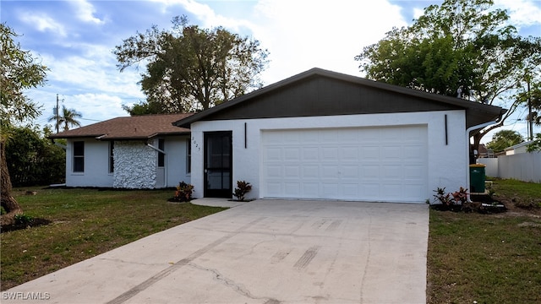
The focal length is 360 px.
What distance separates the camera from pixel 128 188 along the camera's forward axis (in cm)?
1552

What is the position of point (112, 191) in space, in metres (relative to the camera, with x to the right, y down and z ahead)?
(-6.67, 1.66, 15.09)

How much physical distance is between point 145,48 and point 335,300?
28.6 metres

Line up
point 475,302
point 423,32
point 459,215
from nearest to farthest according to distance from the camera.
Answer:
1. point 475,302
2. point 459,215
3. point 423,32

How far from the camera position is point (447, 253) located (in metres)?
5.13

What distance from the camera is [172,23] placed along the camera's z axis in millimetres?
28531

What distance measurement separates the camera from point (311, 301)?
3.63 meters

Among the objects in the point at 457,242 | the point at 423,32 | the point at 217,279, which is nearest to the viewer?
the point at 217,279

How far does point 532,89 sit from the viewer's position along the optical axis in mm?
6941

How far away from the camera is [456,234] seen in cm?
631

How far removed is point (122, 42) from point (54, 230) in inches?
973

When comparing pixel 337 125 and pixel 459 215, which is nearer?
pixel 459 215

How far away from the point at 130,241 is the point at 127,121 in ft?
44.0

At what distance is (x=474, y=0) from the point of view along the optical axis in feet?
78.9

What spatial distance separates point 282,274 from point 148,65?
2698 cm

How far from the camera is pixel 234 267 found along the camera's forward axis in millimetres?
4727

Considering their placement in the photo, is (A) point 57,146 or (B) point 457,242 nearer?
(B) point 457,242

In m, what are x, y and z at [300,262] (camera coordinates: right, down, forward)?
(0.41, 1.51, 4.89)

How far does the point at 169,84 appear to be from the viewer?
97.0 ft

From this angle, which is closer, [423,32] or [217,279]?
[217,279]

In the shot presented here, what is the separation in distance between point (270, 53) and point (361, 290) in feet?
94.8

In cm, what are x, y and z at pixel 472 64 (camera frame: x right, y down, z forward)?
(1167, -506, 2066)

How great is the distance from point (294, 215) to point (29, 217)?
571 cm
